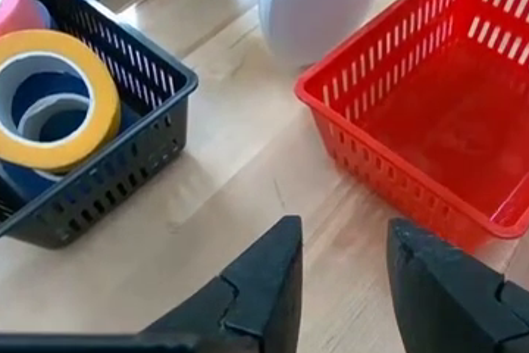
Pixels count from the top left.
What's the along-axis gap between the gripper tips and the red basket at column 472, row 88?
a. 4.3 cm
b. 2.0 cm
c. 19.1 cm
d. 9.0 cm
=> c
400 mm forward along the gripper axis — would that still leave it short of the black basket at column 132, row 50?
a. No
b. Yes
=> a
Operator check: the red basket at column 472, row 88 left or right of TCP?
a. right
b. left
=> a
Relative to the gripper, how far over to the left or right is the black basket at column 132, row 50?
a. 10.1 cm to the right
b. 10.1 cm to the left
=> b
